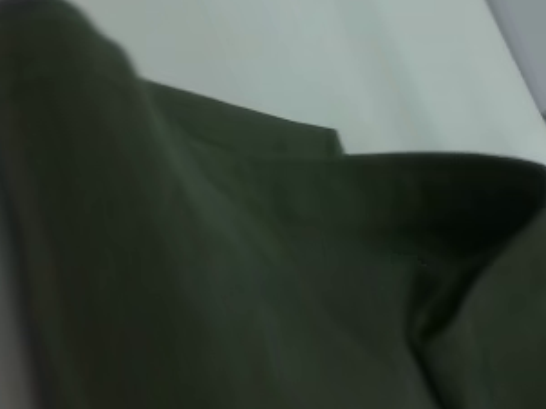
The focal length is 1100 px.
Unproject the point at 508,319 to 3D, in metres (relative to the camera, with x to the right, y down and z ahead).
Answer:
(0.068, 0.033, 0.322)

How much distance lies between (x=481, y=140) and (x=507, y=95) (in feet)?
0.416

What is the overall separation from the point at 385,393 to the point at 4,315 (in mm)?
98

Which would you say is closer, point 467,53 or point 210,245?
point 210,245

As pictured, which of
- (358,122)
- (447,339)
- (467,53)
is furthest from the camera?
(467,53)

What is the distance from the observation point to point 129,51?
0.360 meters

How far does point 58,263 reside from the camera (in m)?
0.247

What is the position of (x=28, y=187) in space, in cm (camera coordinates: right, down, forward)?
(-5.7, -0.4, 25.7)

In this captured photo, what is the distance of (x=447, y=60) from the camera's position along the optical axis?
2.283 feet

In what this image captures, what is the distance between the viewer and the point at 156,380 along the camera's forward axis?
23.4 cm

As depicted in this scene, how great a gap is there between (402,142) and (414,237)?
20.6cm

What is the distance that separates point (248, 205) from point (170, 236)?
6.9 cm

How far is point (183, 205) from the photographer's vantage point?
0.848 feet

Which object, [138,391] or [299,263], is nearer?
[138,391]

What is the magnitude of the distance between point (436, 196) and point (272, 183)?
0.059 m

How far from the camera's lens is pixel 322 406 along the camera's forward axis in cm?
26.0

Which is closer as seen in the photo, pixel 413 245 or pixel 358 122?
pixel 413 245

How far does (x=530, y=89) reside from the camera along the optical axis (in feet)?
2.870

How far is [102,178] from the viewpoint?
251 mm

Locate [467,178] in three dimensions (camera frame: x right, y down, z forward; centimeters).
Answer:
(6.2, -0.9, 35.6)

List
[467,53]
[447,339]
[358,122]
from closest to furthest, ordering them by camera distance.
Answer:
[447,339], [358,122], [467,53]

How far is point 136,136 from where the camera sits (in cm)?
26.0

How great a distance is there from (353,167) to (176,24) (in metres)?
0.093
